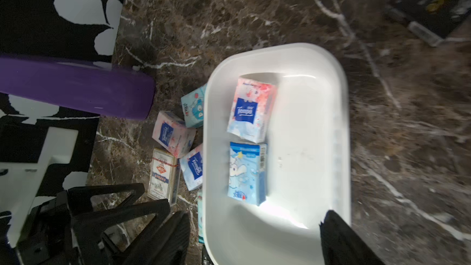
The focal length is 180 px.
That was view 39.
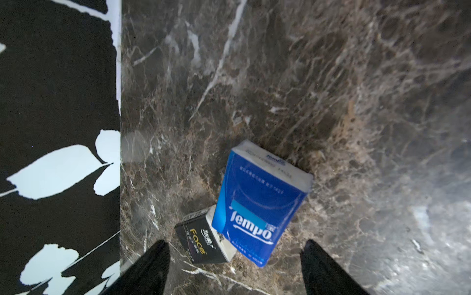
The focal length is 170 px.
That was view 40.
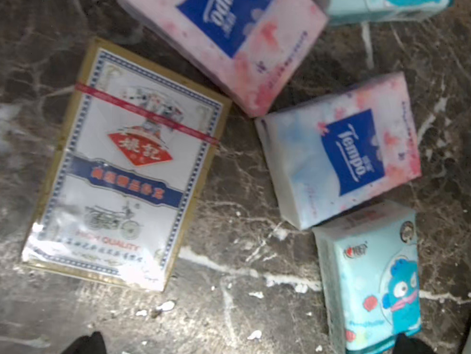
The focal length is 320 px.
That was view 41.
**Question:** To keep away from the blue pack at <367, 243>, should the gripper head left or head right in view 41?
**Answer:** left

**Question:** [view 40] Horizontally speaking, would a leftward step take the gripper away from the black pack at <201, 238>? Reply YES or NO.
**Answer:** NO

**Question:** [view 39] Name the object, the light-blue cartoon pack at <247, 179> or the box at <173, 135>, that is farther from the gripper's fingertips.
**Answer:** box

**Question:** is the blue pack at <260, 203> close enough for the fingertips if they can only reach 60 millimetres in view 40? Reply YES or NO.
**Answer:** YES

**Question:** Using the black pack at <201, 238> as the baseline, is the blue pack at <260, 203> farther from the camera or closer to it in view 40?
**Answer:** closer

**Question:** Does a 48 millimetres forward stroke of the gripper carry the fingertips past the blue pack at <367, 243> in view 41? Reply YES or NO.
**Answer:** NO

